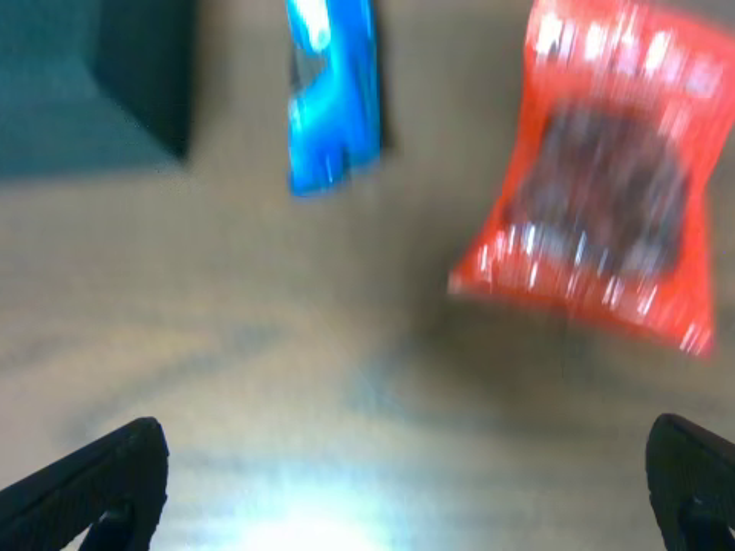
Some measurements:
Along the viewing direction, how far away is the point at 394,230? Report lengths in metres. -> That's 0.248 m.
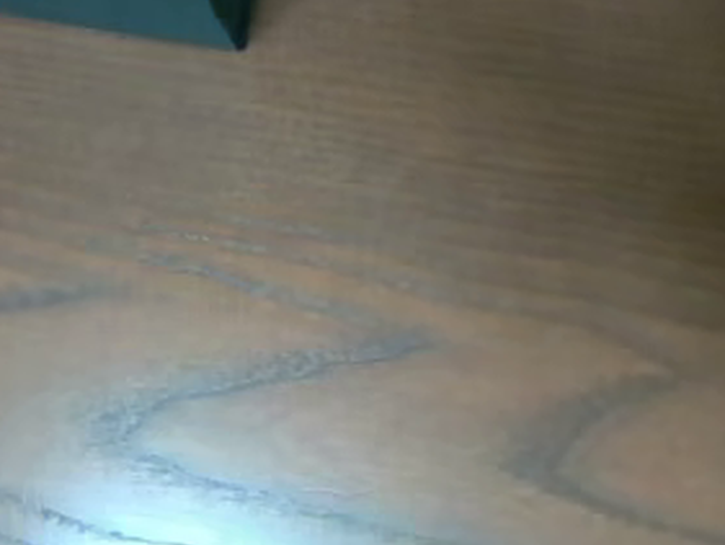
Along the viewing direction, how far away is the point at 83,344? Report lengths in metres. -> That's 0.283 m.
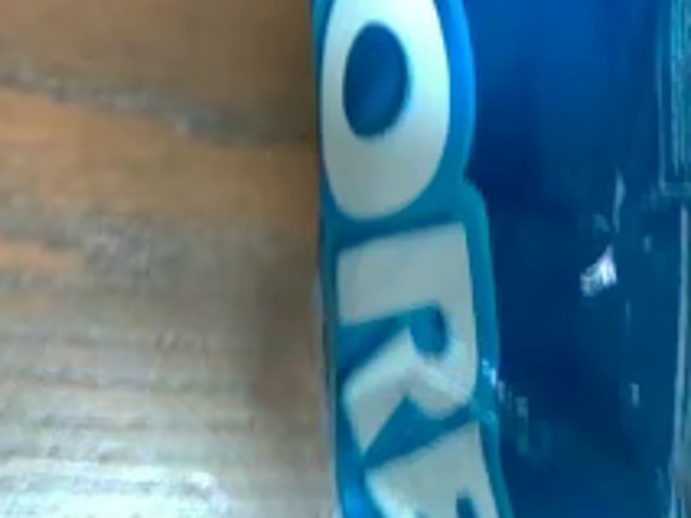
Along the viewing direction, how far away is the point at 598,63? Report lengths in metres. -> That's 0.104 m.
